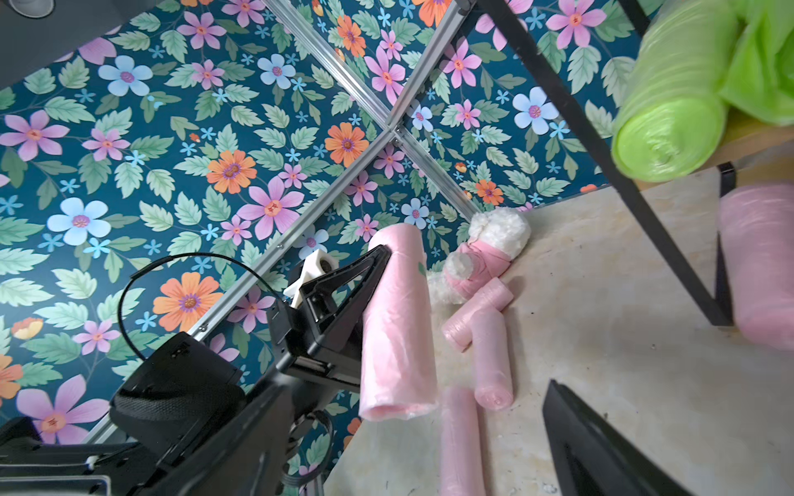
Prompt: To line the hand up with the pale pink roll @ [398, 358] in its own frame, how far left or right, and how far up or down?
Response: 8 mm to the left, 43 mm down

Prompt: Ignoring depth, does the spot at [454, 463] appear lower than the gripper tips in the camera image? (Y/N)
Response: Y

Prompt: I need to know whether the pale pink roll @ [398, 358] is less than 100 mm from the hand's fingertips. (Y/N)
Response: Y

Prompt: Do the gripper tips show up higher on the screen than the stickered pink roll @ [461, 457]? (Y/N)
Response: Y

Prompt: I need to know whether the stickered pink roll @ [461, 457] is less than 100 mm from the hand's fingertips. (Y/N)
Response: N

